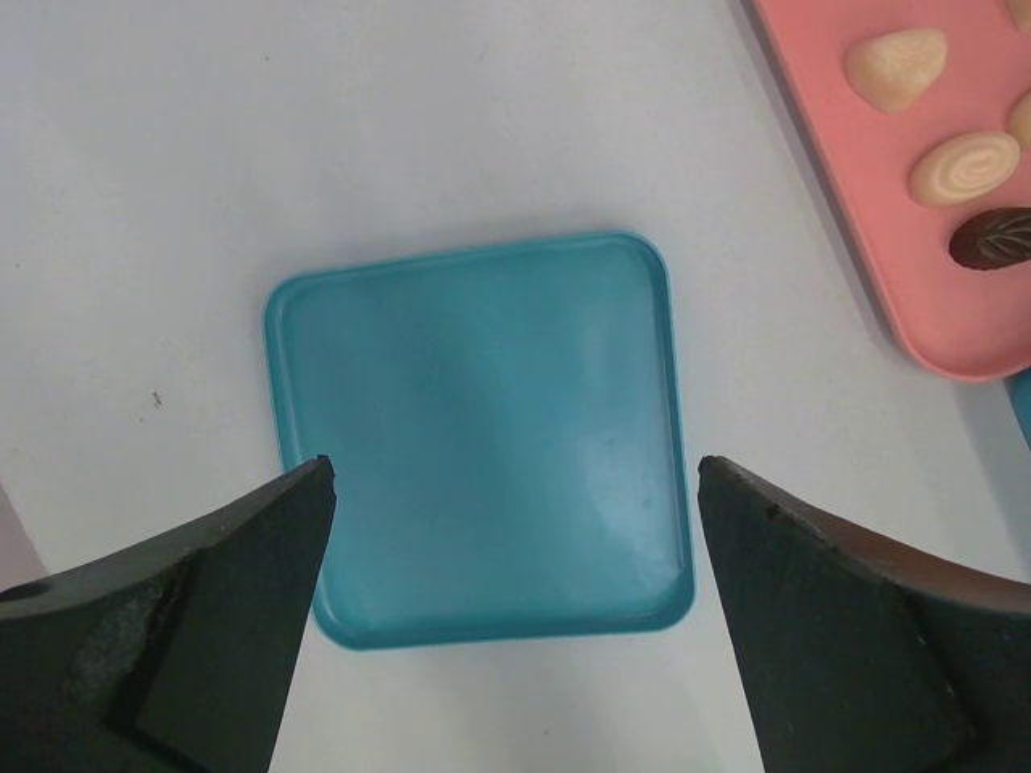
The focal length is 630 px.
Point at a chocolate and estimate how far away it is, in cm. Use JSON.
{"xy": [993, 240], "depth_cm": 25.0}
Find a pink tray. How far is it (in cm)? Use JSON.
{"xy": [960, 321], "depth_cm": 26.8}
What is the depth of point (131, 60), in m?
0.286
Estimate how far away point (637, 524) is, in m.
0.298
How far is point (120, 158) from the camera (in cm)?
29.4
